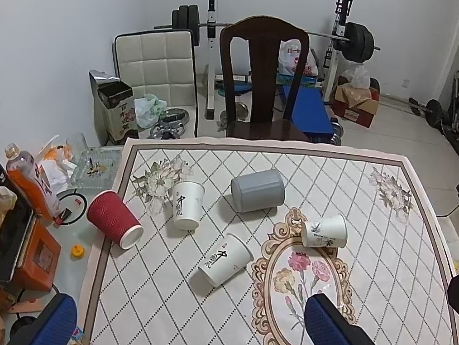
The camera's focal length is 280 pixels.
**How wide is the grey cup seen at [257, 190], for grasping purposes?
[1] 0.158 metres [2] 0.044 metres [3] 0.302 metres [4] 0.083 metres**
4

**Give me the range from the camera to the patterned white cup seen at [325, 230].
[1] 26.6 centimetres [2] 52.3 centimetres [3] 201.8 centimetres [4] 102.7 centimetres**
2

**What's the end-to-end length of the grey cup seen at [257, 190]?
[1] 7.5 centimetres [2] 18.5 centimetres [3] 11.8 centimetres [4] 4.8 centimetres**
3

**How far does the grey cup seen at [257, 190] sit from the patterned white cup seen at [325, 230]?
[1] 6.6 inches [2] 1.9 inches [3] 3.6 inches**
1

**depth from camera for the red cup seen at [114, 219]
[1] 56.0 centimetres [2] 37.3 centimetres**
1

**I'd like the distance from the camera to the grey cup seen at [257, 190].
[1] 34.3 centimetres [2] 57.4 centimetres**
2

